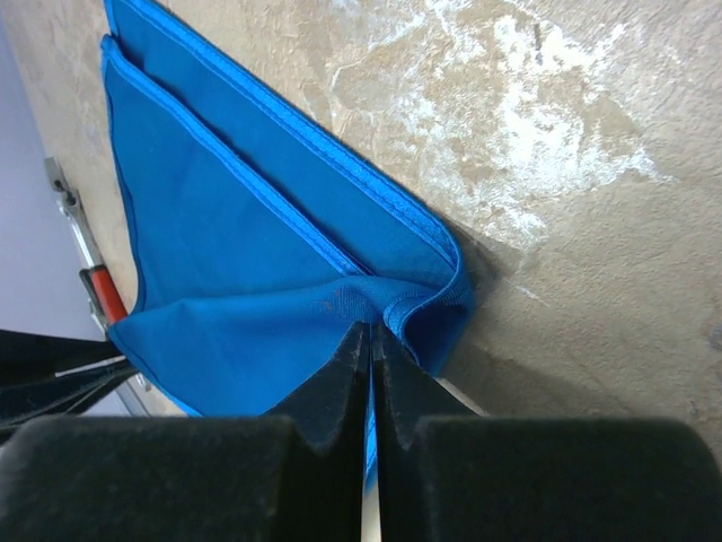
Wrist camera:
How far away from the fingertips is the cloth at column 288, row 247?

About 0.052 m from the cloth.

